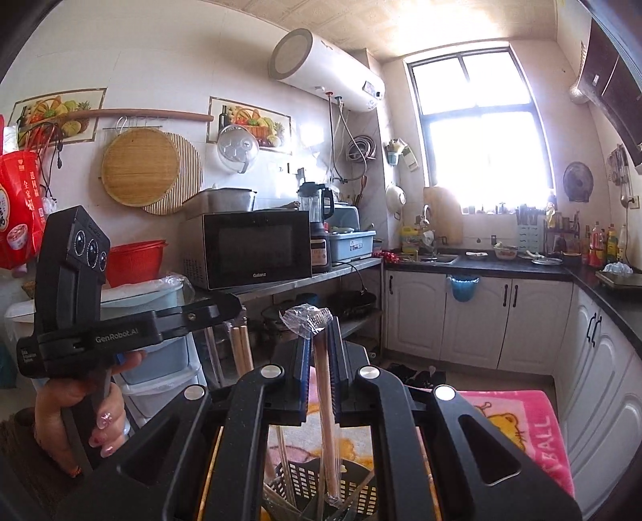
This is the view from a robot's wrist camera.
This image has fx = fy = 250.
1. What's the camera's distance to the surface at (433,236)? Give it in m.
1.655 metres
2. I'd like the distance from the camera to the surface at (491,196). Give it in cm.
153.1 centimetres
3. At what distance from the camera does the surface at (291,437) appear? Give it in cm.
42.5 centimetres
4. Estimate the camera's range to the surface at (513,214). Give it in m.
1.372 metres
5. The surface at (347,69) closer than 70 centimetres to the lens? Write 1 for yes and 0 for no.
0
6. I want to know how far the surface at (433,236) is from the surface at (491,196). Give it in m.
0.633 metres
